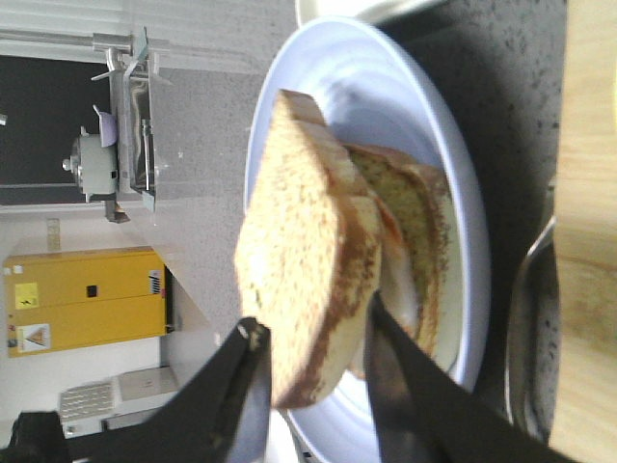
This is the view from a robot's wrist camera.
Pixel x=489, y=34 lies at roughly 6.7 inches from the camera.
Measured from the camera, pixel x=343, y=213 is 6.0 inches away.
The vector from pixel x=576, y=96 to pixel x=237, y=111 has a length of 13.3 inches.
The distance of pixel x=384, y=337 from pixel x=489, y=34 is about 5.0 inches.
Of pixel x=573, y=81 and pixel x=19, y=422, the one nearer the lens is pixel x=573, y=81.
